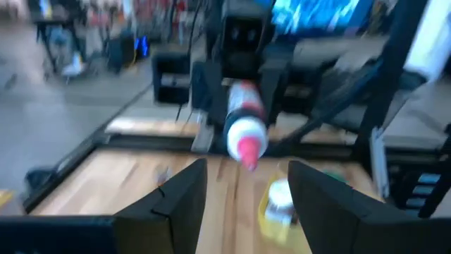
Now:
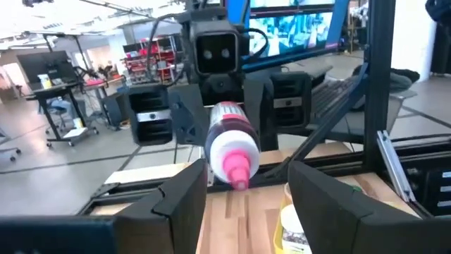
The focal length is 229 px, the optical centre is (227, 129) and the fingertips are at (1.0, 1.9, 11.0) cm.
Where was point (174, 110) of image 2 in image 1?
[194, 82]
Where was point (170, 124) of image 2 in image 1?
[188, 93]
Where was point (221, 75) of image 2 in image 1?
[243, 55]
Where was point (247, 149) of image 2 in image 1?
[259, 136]
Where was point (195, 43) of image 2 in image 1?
[225, 23]
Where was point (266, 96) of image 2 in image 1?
[281, 84]
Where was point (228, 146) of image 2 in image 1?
[245, 131]
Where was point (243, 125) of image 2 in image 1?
[260, 114]
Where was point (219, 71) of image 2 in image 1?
[241, 52]
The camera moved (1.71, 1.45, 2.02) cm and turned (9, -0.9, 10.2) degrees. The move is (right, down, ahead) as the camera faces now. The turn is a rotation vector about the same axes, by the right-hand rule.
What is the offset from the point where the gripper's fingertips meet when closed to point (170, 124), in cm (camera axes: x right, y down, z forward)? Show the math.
Same point in image 1: (188, 93)
Lens distortion: small
Without the rotation = (188, 93) rotated by (-9, 0.9, -10.2) degrees = (190, 136)
Shift in x = 190 − 170 = 20 px
Pixels from centre = 190 − 227 = -37 px
Depth = (focal length × move right − pixels from centre × move ahead) ÷ shift = (229 × 1.71 − (-37) × 2.02) ÷ 20 = (391.59 − (-74.74)) ÷ 20 = 466.33 ÷ 20 = 23.3 cm
Right of the camera = (x − centre x) × depth ÷ focal length = (170 − 227) × 23.3 ÷ 229 = -5.8 cm
Down from the camera = (y − centre y) × depth ÷ focal length = (124 − 129) × 23.3 ÷ 229 = -0.5 cm
Offset = (right, down, depth) − fingertips = (-5.8, -0.5, 23.3) − (1.0, 1.9, 11.0) = (-6.8, -2.4, 12.3) cm
Between the fingers? no
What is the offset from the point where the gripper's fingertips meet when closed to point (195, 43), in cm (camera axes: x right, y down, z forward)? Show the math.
Same point in image 1: (225, 23)
Lens distortion: small
Without the rotation = (225, 23) rotated by (-9, 0.9, -10.2) degrees = (214, 65)
Shift in y = 65 − 43 = 22 px
Pixels from centre = 65 − 129 = -64 px
Depth = (focal length × move down − pixels from centre × move ahead) ÷ shift = (229 × 1.45 − (-64) × 2.02) ÷ 22 = (332.05 − (-129.28)) ÷ 22 = 461.33 ÷ 22 = 21.0 cm
Right of the camera = (x − centre x) × depth ÷ focal length = (195 − 227) × 21.0 ÷ 229 = -2.9 cm
Down from the camera = (y − centre y) × depth ÷ focal length = (43 − 129) × 21.0 ÷ 229 = -7.9 cm
Offset = (right, down, depth) − fingertips = (-2.9, -7.9, 21.0) − (1.0, 1.9, 11.0) = (-3.9, -9.8, 10.0) cm
Between the fingers? no
